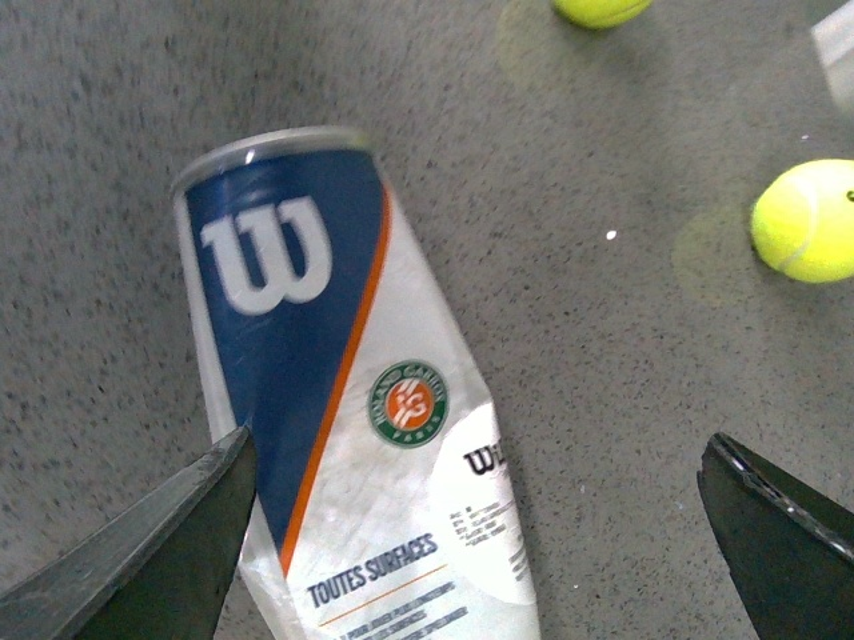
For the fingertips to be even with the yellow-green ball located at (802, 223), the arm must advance two hundred millimetres.
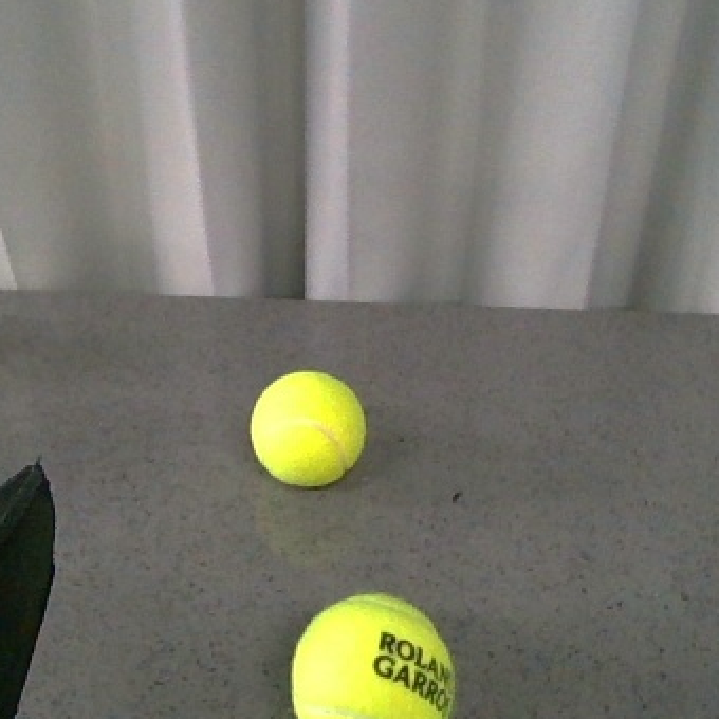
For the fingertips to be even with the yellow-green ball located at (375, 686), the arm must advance one hundred twenty-eight millimetres.
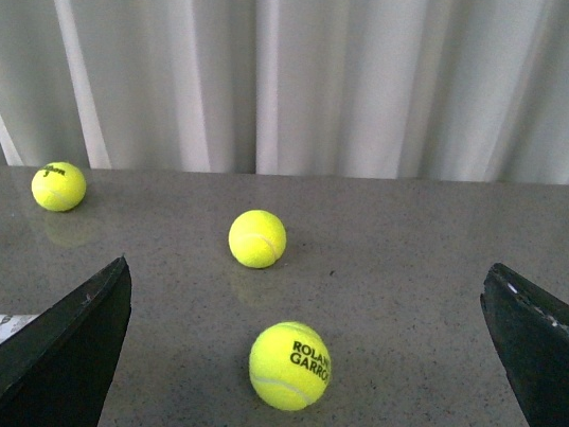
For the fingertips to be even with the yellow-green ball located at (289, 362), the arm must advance one hundred thirty-one millimetres.
